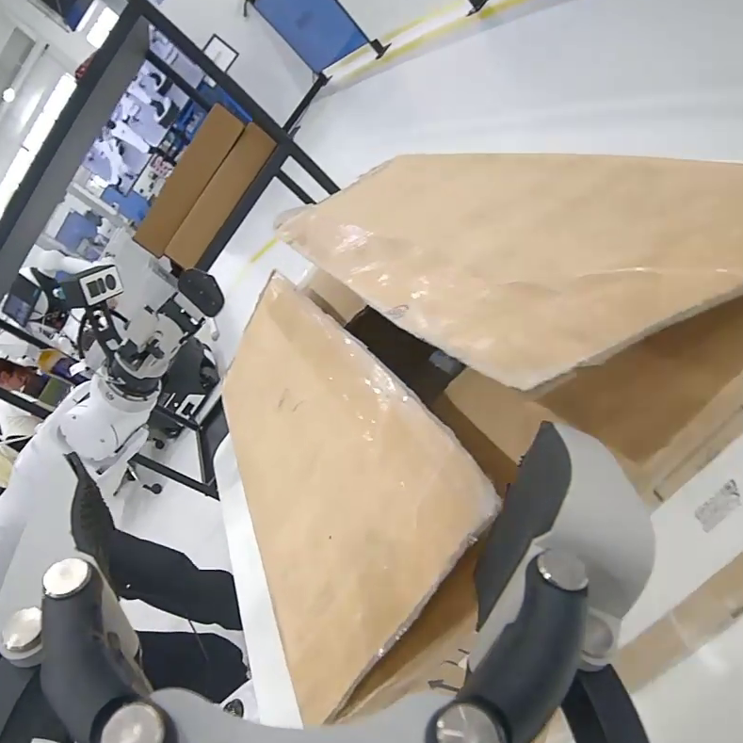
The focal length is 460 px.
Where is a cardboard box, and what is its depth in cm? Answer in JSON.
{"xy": [219, 129], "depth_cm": 84.0}
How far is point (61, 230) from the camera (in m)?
3.796
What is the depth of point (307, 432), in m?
0.246
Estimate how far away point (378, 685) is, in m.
0.153
